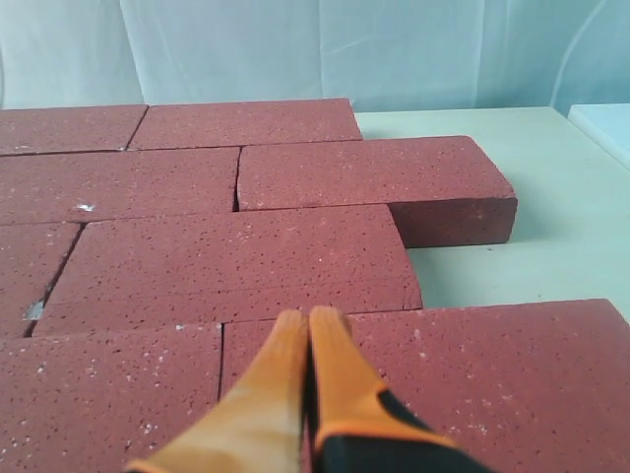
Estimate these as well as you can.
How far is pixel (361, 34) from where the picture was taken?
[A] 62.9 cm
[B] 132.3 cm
[A] 62.9 cm
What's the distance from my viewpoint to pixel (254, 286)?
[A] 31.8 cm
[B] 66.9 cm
[A] 31.8 cm
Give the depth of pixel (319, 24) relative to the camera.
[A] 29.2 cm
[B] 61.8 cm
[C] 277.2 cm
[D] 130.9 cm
[B] 61.8 cm
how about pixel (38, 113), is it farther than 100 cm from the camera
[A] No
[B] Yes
[A] No
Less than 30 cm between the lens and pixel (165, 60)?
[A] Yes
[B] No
[B] No
